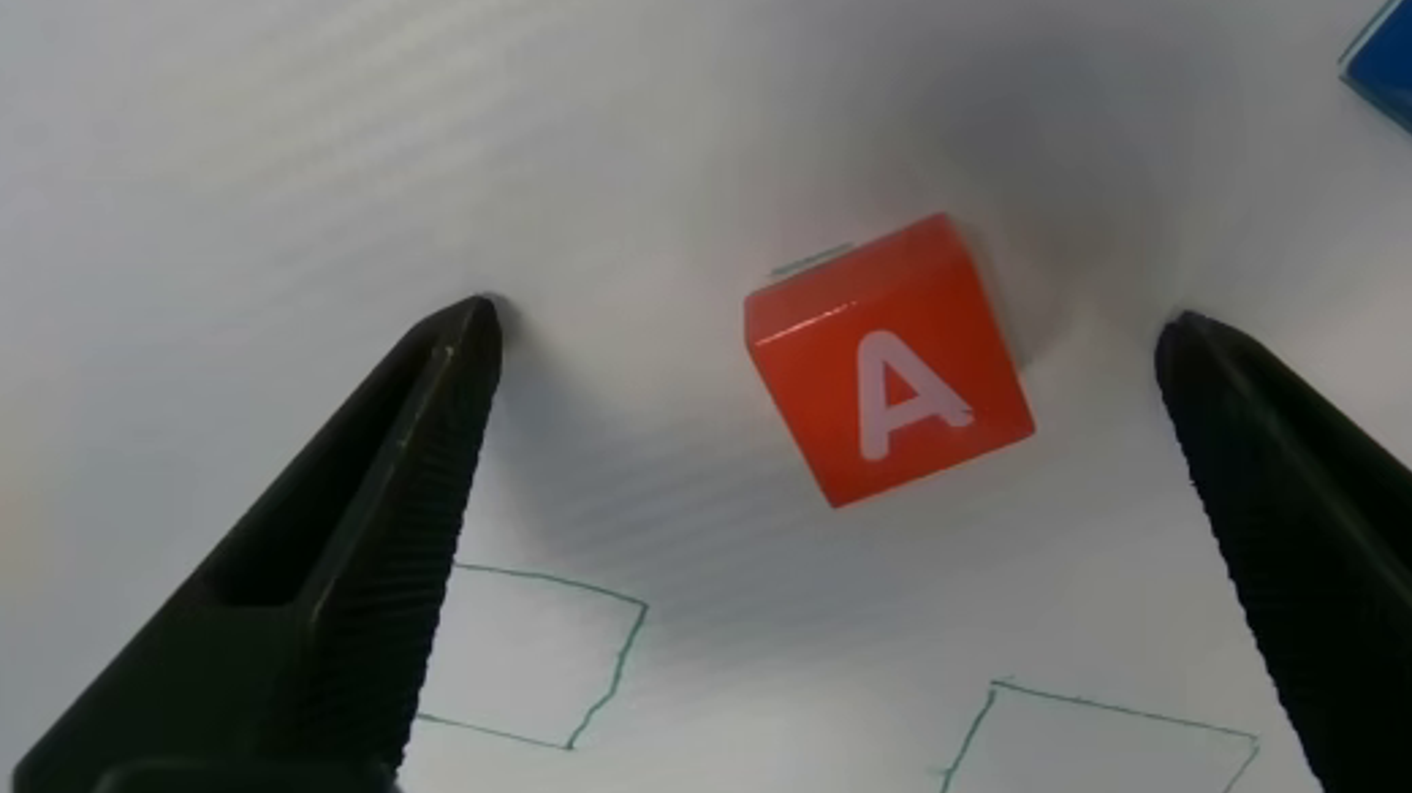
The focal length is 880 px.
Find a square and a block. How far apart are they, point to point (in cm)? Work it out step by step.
Square: at (539, 631), depth ≈ 15.1 cm
Block: at (875, 346), depth ≈ 10.9 cm
Offset across the image ≈ 7.1 cm
Depth offset = 15.1 − 10.9 = 4.2 cm
Total distance = √(offset across the image² + depth offset²) = √(7.1² + 4.2²) = 8.2 cm
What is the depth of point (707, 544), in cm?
14.2
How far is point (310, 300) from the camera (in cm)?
12.1
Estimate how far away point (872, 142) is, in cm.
11.3
